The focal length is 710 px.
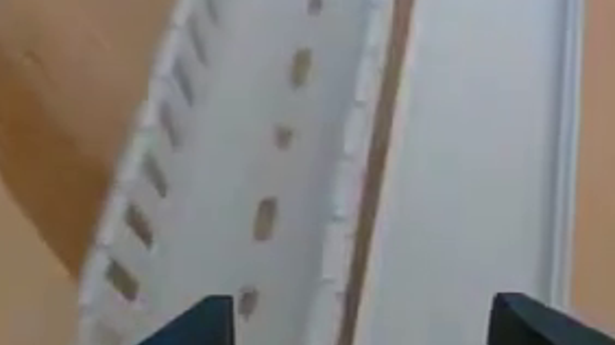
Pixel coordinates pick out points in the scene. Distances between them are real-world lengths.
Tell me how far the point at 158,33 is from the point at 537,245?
0.429 feet

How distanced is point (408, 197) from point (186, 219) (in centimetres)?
6.1

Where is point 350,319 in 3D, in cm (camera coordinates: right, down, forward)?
(1.1, 3.8, 18.0)

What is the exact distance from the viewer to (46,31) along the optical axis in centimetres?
22.8

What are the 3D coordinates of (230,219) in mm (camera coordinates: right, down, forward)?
(-21, 13, 195)

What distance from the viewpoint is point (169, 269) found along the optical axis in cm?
18.9

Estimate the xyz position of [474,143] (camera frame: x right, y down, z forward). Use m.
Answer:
(0.047, -0.008, 0.201)

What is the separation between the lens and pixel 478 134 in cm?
20.2

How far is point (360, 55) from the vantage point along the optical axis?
21.7 centimetres

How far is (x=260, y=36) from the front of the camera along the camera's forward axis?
222mm

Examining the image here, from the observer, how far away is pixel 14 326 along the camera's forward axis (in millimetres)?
184

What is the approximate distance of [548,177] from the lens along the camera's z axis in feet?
0.64

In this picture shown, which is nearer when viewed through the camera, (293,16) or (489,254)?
(489,254)

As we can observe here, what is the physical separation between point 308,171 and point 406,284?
0.139ft

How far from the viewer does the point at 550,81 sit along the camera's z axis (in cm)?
20.7

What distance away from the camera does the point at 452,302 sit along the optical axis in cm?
18.0

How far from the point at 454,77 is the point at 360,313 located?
77 mm

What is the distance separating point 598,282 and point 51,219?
0.15 meters

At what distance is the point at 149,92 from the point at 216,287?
66 millimetres
